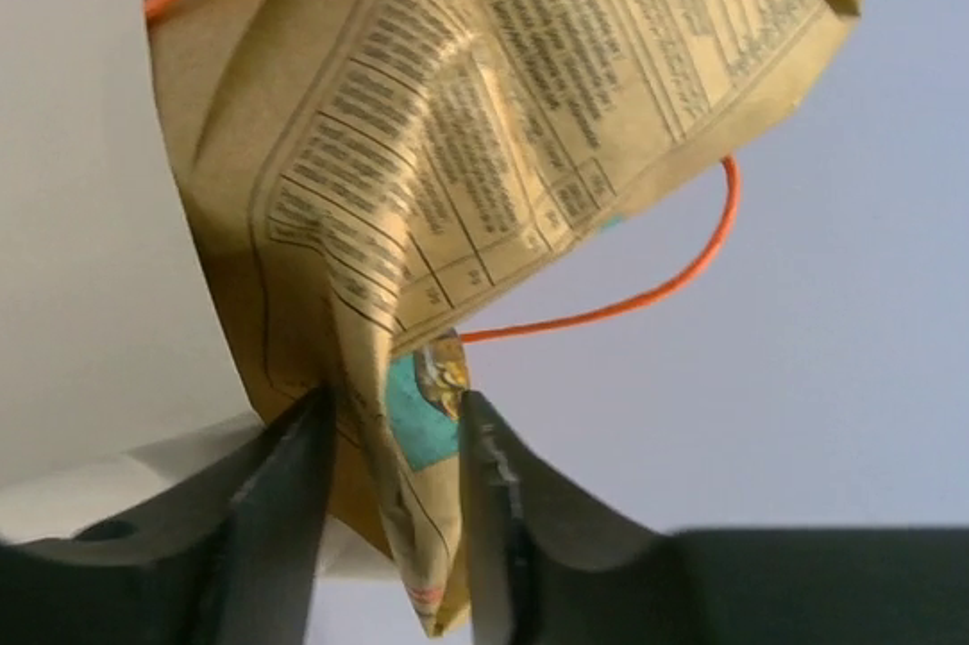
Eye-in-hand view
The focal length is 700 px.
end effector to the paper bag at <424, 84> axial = 3.6 cm
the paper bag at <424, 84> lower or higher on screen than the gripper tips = higher
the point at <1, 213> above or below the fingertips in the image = above
